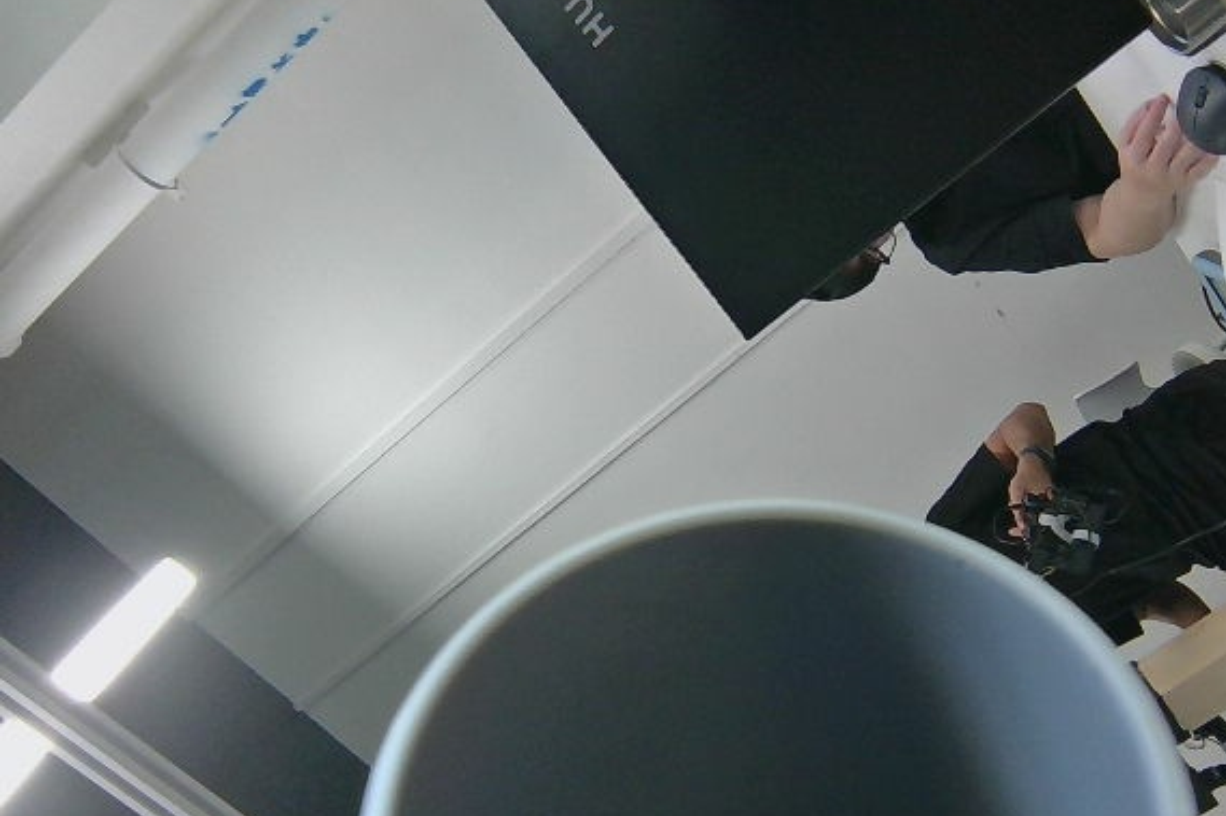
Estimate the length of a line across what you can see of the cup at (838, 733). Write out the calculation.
Actual span: about 8.4 cm
Edges: (388, 733), (1166, 733)
Span in the image = 1166 - 388 = 778 px
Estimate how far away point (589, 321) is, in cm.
263.2
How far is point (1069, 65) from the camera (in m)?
0.616
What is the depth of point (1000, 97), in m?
0.625
